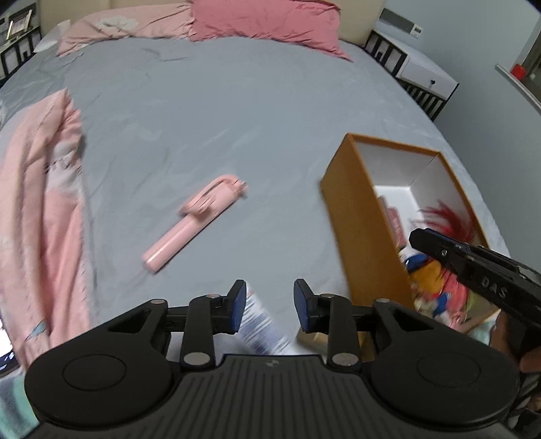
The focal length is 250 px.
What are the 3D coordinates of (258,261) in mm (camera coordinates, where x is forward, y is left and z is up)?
(343, 17, -49)

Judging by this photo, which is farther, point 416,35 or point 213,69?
point 416,35

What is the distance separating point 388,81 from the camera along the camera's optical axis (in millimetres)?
888

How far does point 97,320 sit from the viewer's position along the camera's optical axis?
242 mm

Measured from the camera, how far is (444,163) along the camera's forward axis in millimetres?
380

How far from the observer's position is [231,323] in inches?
3.88

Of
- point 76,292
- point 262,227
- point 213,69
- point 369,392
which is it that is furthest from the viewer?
point 213,69

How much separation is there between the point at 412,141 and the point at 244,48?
0.65 m

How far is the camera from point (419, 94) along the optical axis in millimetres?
1175

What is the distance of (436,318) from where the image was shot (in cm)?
27.8

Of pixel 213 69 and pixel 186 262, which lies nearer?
pixel 186 262

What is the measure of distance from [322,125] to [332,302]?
53.1 cm

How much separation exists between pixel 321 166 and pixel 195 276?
0.30m

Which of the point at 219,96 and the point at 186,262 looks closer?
the point at 186,262

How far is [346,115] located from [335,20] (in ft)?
2.68

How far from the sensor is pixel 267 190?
409mm

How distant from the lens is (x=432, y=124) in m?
0.78

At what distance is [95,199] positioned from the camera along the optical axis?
332mm

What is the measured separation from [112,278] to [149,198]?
13.7 cm

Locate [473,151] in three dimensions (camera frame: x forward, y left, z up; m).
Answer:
(1.132, -1.256, 0.460)

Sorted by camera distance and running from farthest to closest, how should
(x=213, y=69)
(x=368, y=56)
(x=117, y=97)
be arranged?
(x=368, y=56) → (x=213, y=69) → (x=117, y=97)

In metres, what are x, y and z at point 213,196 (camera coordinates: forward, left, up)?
(0.337, 0.078, 0.040)

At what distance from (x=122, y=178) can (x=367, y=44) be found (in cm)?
154.8
